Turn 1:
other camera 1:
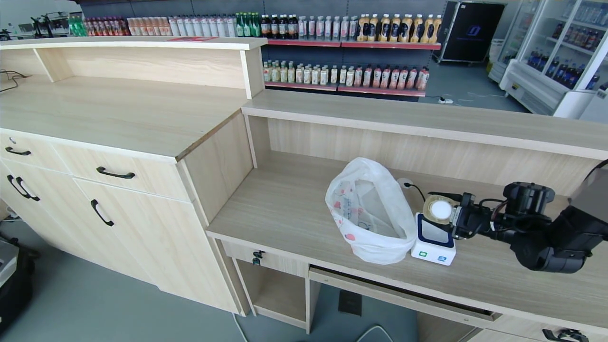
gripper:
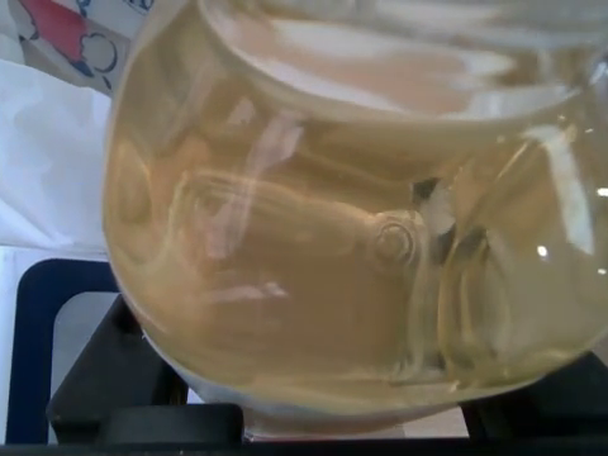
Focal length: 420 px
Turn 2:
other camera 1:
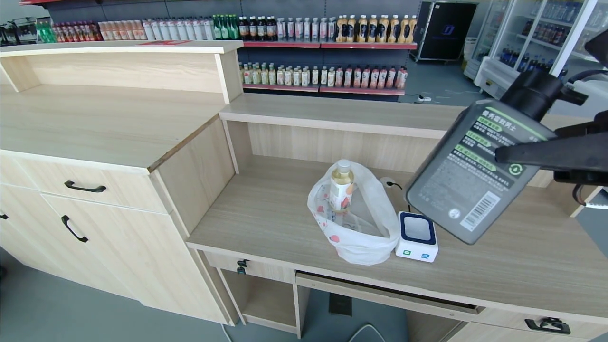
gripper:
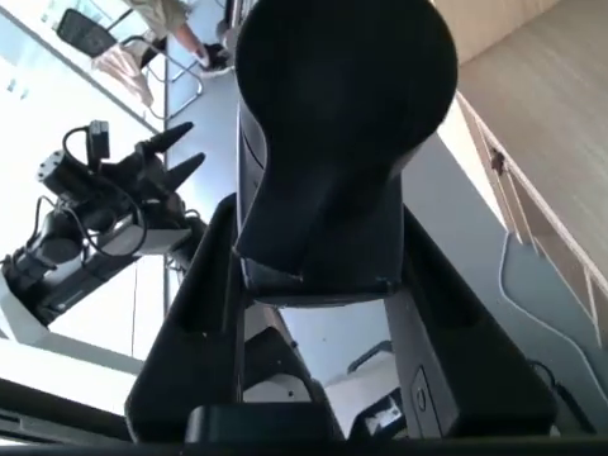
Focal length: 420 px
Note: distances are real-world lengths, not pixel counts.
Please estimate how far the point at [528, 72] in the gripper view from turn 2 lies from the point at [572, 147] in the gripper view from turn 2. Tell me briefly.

Somewhere around 165 millimeters.

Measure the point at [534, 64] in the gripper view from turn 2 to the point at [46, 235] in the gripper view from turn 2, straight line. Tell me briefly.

Estimated: 785 millimeters.

